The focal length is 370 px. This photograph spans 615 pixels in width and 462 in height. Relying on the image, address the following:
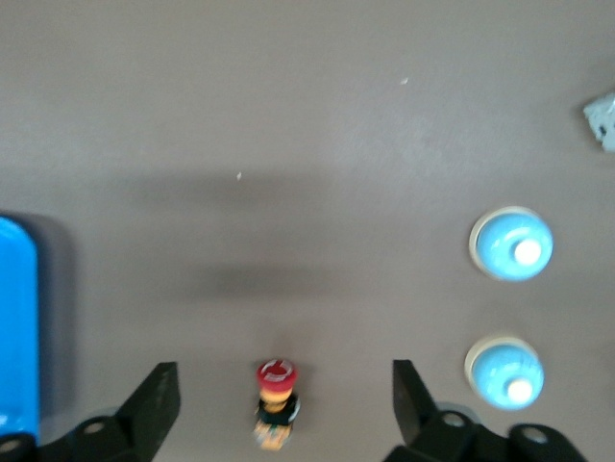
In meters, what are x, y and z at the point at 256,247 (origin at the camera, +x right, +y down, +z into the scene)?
(-0.051, 0.014, 0.351)

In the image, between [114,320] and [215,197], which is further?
[114,320]

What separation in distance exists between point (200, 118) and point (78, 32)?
0.435ft

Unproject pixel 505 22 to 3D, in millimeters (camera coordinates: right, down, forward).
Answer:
(162, -173, 304)

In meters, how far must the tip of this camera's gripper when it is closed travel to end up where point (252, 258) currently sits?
0.20

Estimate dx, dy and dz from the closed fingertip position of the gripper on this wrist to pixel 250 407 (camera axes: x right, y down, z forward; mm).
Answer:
(-50, 120, 216)

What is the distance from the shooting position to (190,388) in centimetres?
38.1

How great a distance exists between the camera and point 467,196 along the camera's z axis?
13.01 inches

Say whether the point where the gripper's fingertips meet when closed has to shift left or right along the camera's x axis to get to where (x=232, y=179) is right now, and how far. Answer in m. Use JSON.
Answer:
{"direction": "left", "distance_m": 0.061}

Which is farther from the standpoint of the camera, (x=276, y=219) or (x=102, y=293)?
(x=102, y=293)

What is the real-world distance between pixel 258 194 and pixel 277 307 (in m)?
0.11

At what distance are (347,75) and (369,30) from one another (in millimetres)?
40

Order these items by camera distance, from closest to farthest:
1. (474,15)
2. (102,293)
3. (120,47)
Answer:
1. (474,15)
2. (120,47)
3. (102,293)

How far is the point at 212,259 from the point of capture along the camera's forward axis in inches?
14.02

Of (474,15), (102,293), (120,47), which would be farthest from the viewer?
(102,293)

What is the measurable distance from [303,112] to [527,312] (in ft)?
0.91

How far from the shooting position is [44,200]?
1.173ft

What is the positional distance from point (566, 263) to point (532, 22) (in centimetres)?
20.8

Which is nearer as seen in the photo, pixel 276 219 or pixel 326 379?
pixel 276 219

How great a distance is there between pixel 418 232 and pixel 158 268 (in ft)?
0.82

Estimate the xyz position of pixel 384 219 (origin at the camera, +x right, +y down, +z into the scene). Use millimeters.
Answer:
(68, -11, 339)

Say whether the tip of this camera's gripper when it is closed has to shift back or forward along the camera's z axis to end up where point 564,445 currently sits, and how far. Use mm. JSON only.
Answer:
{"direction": "back", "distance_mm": 71}

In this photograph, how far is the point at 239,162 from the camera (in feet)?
1.11

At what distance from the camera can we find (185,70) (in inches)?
12.93

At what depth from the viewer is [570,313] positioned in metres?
0.34

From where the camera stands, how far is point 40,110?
343 mm

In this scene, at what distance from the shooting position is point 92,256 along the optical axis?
1.194ft
